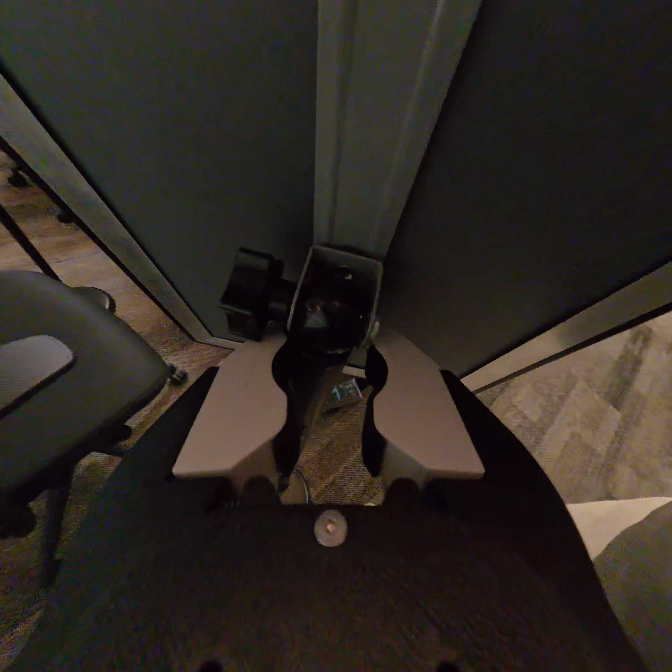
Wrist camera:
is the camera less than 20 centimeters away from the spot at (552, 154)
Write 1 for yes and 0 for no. 1
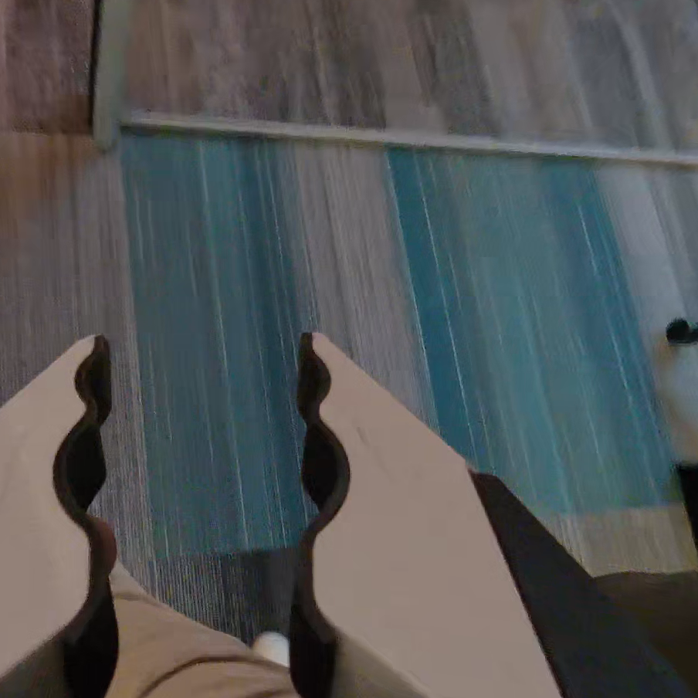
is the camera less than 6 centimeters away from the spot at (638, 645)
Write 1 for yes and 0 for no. 0
